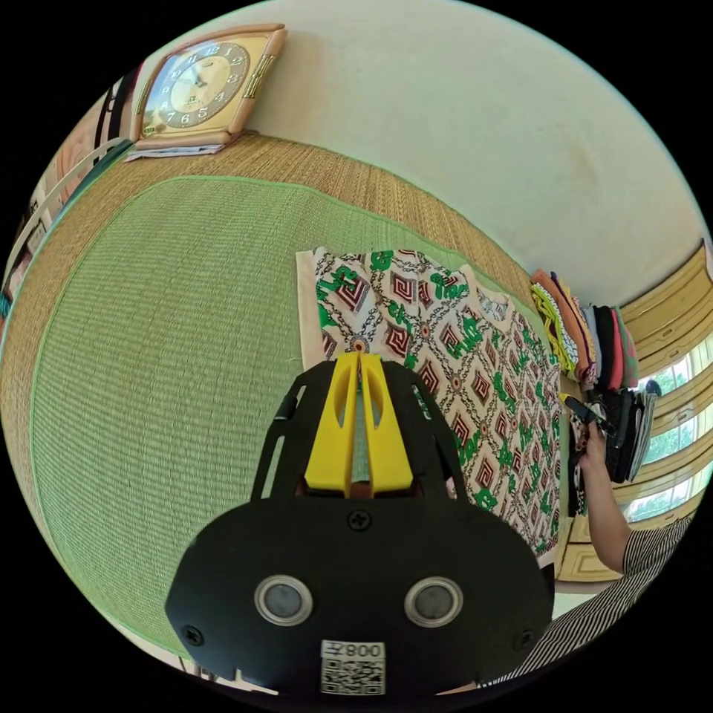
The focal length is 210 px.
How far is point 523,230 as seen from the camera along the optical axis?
0.53 m

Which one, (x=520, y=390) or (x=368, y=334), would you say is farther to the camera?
(x=520, y=390)

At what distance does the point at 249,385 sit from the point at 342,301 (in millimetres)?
146

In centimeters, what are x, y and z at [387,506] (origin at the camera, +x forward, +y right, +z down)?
(5.0, 0.8, 4.0)

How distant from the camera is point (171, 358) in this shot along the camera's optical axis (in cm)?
16.3

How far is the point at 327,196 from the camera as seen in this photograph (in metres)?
0.31

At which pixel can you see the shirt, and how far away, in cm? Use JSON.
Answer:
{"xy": [454, 370], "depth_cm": 30.3}

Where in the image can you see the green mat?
[164,357]

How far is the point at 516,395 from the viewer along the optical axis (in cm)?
36.8

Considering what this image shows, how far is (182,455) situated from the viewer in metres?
0.14

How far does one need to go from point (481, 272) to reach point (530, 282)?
48.9 centimetres

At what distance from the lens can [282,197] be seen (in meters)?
0.27

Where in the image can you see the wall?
(460, 118)

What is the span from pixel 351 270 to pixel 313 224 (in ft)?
0.34

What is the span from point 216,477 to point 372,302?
0.27 m

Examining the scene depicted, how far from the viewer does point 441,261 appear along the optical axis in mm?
389

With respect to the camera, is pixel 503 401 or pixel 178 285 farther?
pixel 503 401

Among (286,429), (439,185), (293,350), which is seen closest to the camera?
(286,429)

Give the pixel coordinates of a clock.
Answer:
(201,81)

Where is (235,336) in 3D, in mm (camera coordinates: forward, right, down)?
(195, -128, -30)

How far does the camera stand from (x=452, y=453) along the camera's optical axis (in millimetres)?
71
